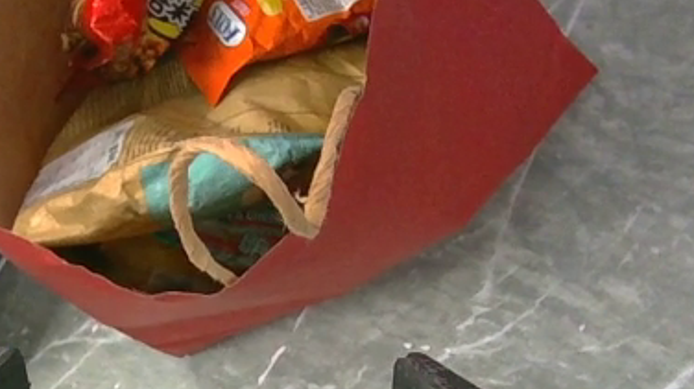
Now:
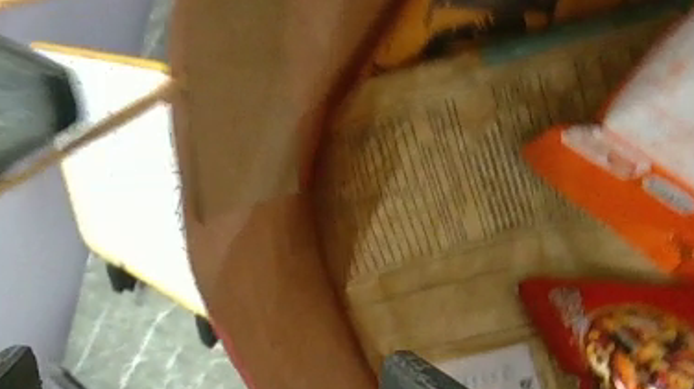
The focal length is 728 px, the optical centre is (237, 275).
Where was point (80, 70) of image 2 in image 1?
out of view
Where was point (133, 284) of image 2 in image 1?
out of view
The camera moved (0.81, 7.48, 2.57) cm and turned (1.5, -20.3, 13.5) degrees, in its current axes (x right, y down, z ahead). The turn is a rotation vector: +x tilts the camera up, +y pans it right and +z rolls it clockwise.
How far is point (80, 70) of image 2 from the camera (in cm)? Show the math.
Match in image 1: out of view, so can't triangulate
Estimated depth ≈ 59.2 cm
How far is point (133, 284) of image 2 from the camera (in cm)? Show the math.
Match in image 1: out of view, so can't triangulate
Estimated depth ≈ 71.0 cm
